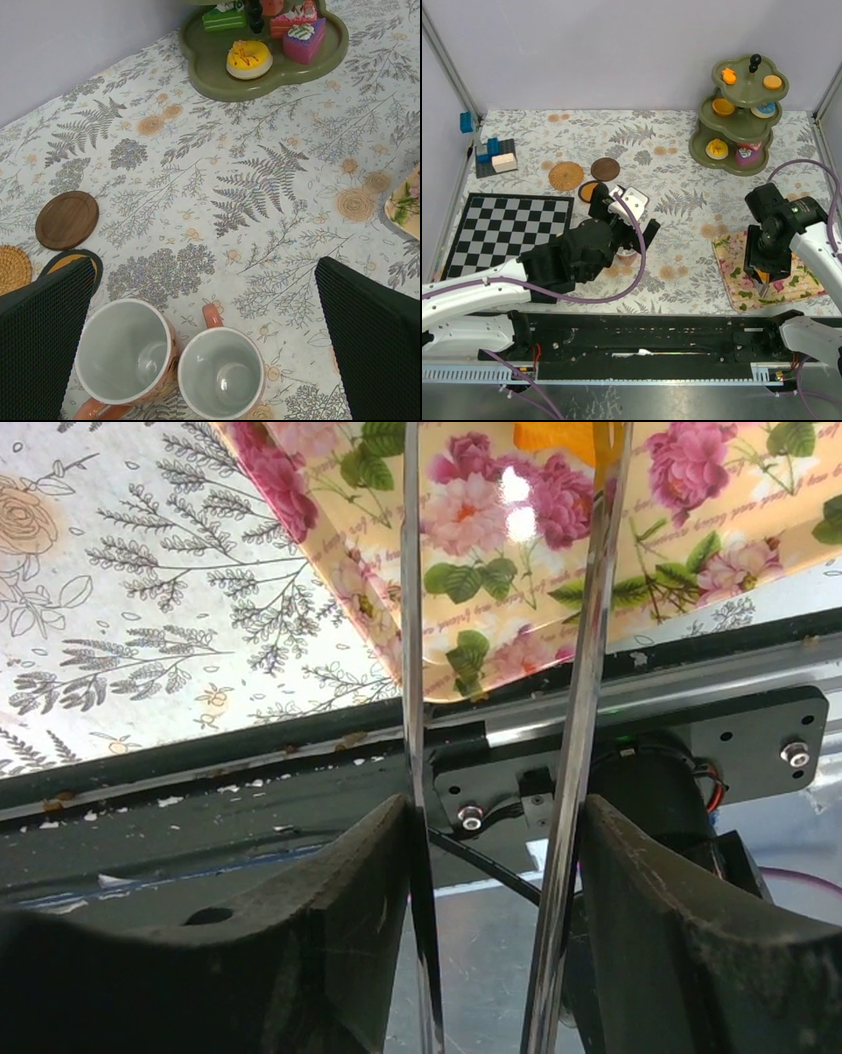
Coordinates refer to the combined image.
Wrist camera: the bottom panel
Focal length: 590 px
Q: How far in front of the tool tip does the floral cloth at column 514, row 504 sit along the tool axis, ignoring sideways offset (inches)? A rough figure will do. Spell it out.
A: Five inches.
